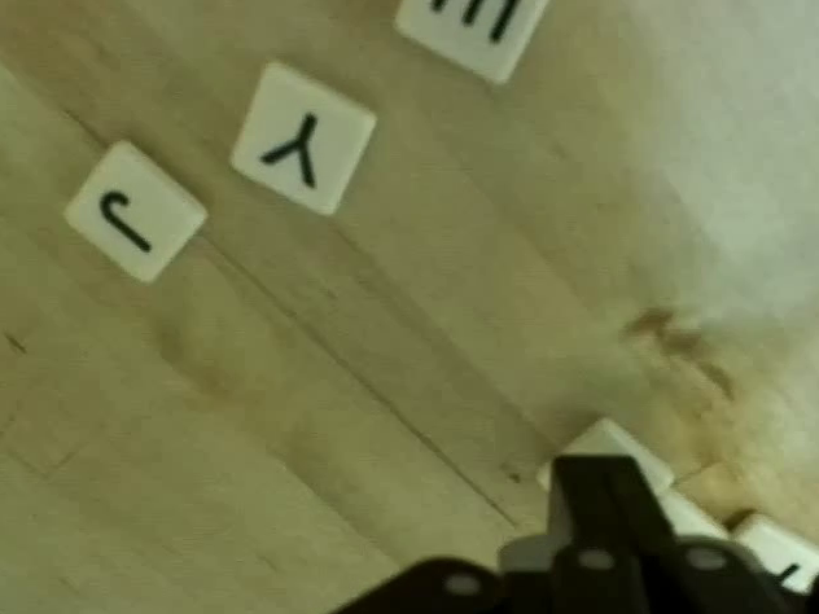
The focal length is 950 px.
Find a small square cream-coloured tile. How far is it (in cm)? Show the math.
Pixel: (136, 215)
Opposite edges: (89, 175), (179, 249)
Size in pixels = √((179 − 89)² + (249 − 175)²) = 117 px
Physical size ≈ 1.9 cm
Depth = focal length × physical size / size in pixels = 950 × 1.9 / 117 = 15.4 cm
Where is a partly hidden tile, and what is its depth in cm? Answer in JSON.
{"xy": [603, 442], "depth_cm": 18.1}
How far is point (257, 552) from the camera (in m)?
0.21
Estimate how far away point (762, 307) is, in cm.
16.1
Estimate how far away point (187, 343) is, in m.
0.18
